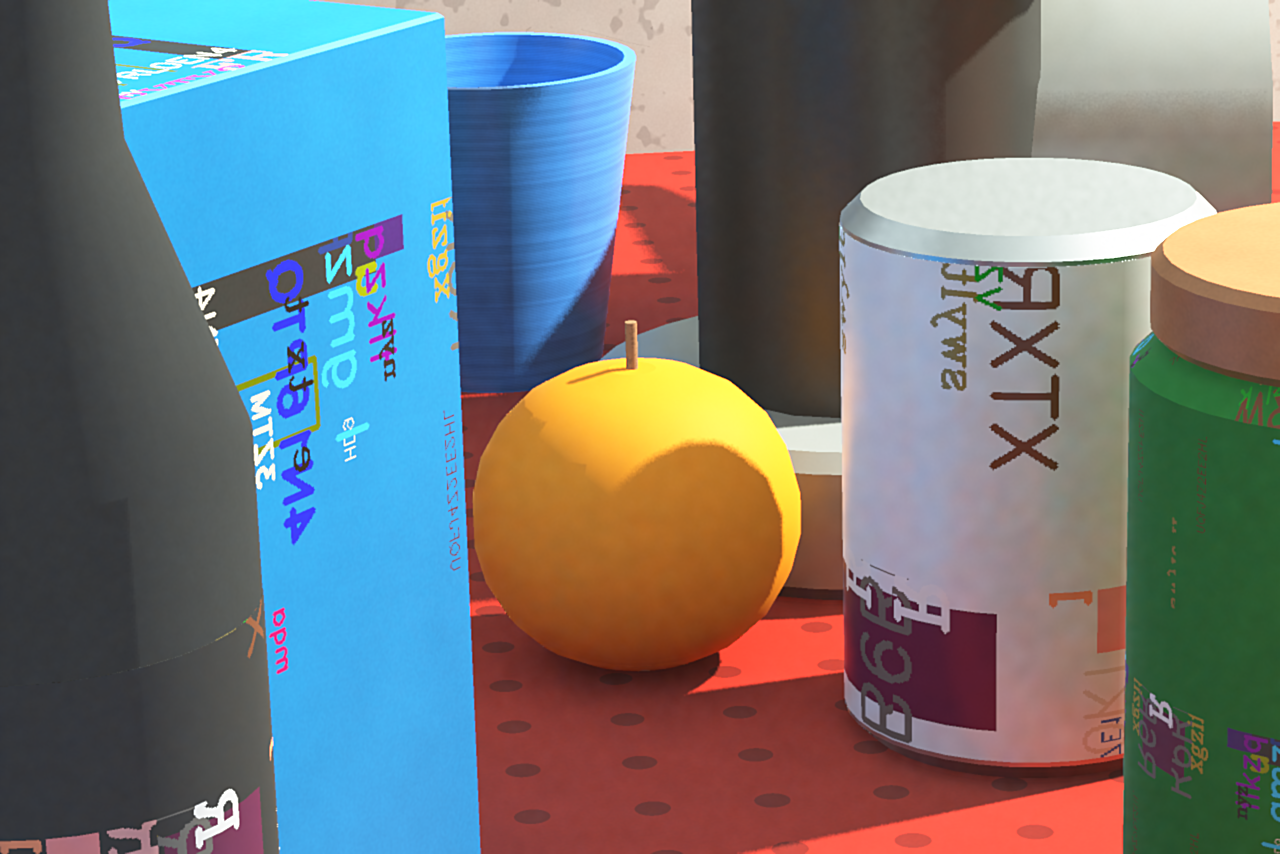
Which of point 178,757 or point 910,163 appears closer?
point 178,757

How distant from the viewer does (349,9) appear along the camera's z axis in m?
0.608

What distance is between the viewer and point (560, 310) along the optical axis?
96.1cm

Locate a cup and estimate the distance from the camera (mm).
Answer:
(534,200), 944 mm

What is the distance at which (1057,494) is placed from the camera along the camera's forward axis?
67.9 cm

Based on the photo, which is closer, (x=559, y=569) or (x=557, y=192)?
(x=559, y=569)

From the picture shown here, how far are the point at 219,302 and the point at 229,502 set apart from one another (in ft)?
0.368

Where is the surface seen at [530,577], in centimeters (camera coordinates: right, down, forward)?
(-2.3, 3.1, 73.7)

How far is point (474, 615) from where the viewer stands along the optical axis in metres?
0.798

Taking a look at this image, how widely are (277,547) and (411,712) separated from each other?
2.08 inches

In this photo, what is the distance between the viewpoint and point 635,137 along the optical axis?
1.240 meters

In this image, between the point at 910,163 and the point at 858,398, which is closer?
the point at 858,398

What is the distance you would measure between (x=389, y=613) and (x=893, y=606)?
12.6 centimetres

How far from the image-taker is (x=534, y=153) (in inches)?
36.94

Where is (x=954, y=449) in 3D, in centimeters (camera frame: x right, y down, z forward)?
(6.0, 0.4, 68.0)

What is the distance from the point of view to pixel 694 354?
0.869 metres

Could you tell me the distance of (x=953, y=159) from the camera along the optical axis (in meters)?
0.800

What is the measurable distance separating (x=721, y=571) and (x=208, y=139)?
210mm
